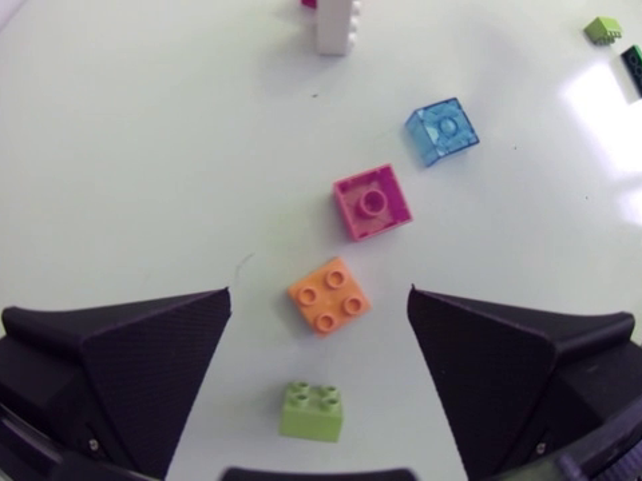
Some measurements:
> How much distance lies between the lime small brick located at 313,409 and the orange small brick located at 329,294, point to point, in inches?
2.4 in
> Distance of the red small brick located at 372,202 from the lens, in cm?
15.3 cm
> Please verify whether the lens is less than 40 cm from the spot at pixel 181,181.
yes
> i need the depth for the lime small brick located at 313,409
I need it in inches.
5.5 in
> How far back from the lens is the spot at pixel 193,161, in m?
0.169 m
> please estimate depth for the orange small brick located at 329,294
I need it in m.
0.155 m
